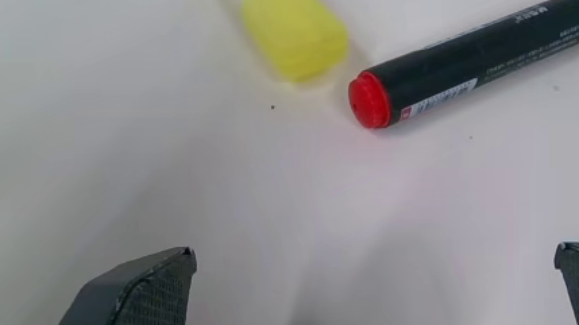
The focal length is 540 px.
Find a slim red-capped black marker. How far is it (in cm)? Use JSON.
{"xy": [394, 91], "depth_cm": 15.4}
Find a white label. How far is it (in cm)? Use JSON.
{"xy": [428, 104], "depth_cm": 16.3}
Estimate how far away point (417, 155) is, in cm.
16.3
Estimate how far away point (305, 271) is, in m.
0.141
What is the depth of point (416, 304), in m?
0.137
